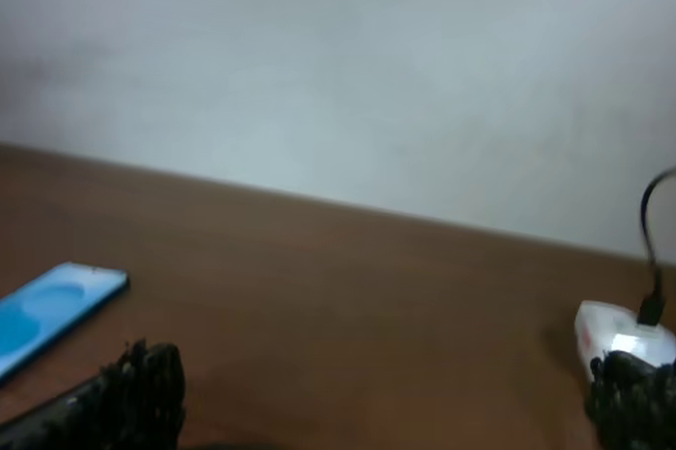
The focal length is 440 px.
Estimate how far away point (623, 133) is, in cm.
55.6
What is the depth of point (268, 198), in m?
0.643
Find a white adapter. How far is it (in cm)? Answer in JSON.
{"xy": [608, 330], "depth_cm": 35.3}
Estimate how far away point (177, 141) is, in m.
0.669
